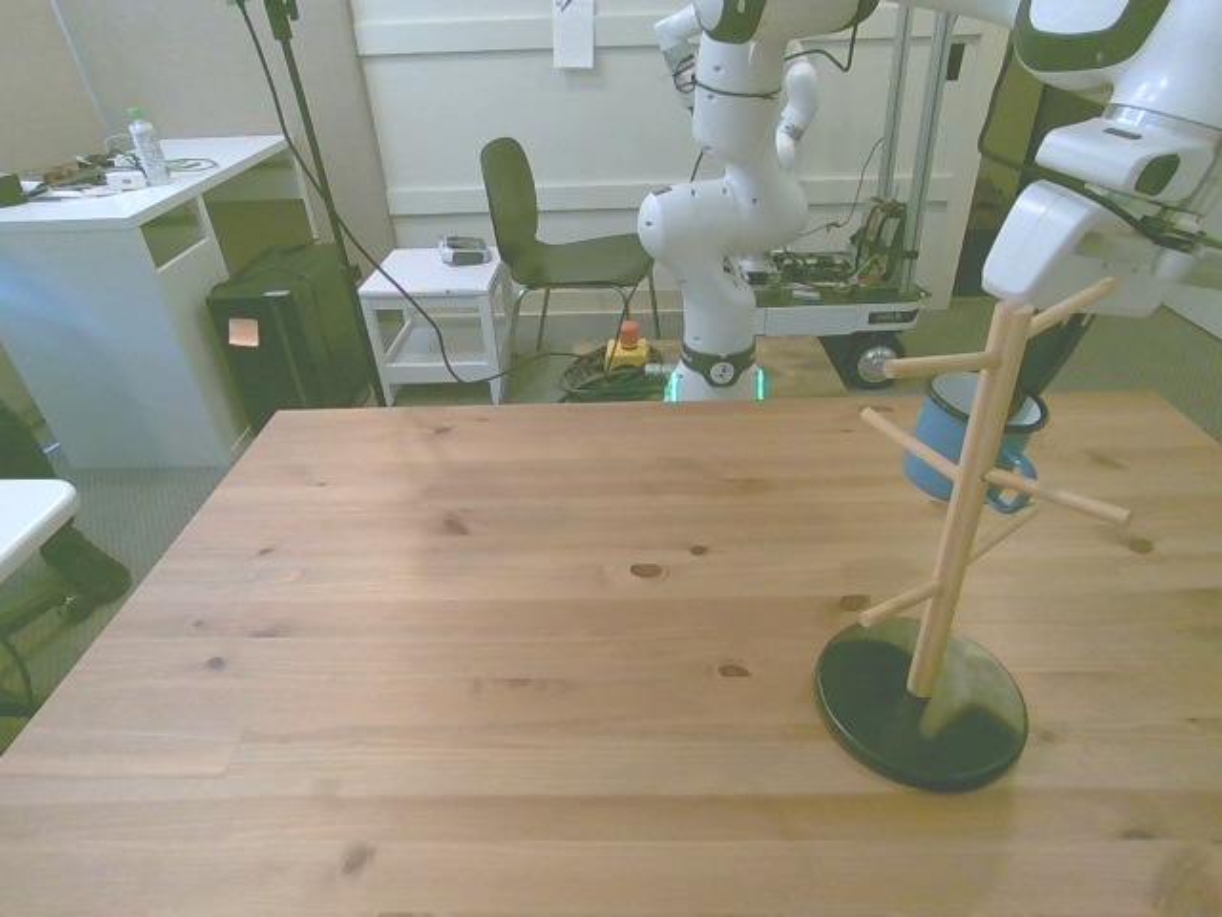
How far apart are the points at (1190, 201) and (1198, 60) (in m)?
0.081
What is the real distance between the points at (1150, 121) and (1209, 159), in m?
0.041
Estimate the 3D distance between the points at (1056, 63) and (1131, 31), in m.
0.049
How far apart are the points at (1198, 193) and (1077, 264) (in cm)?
7.6
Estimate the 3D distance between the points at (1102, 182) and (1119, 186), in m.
0.010
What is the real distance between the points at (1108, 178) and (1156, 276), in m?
0.151
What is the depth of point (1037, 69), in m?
0.522
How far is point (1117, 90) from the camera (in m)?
0.484
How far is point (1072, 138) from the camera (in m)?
0.461
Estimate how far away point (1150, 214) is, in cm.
48.3
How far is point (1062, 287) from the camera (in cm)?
49.2
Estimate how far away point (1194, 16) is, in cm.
43.6
